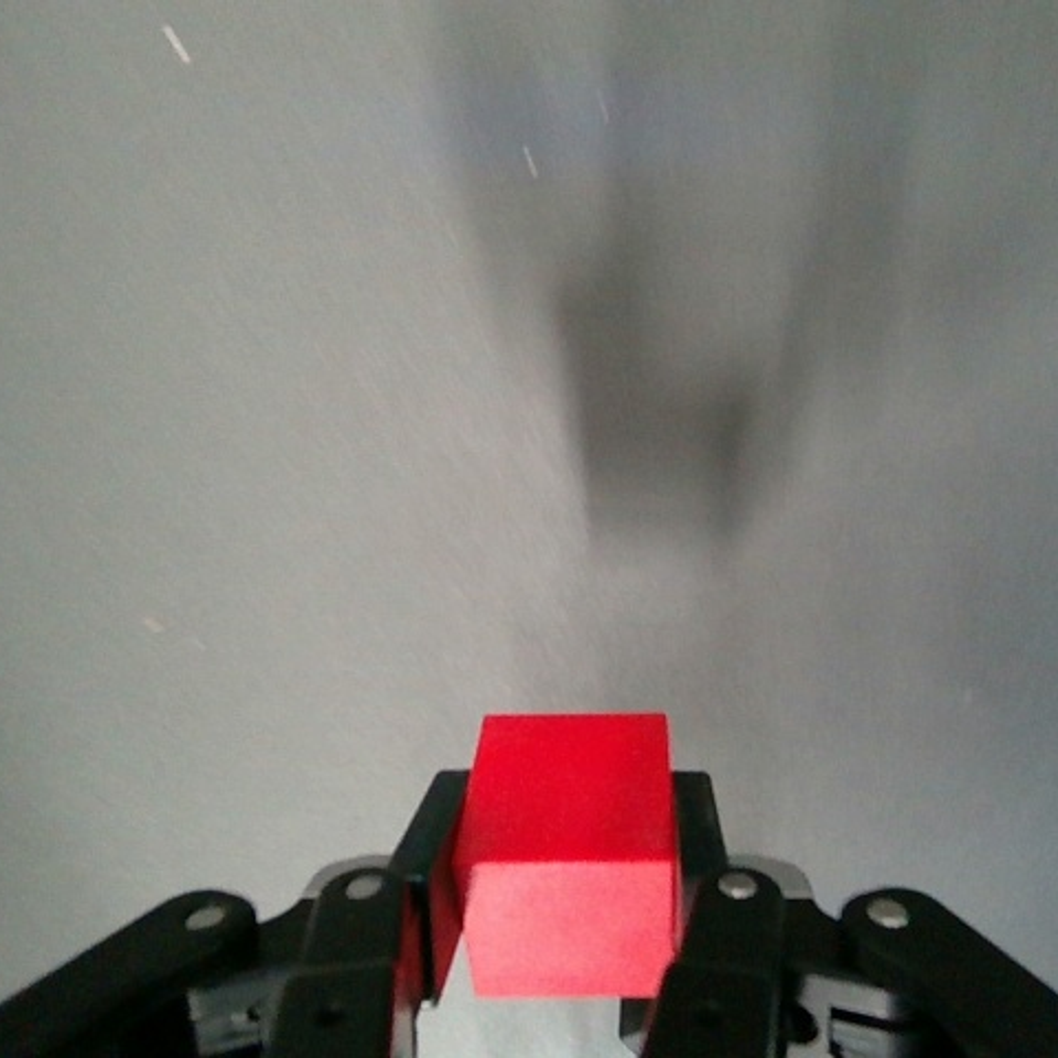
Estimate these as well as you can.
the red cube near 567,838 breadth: 1.3 inches
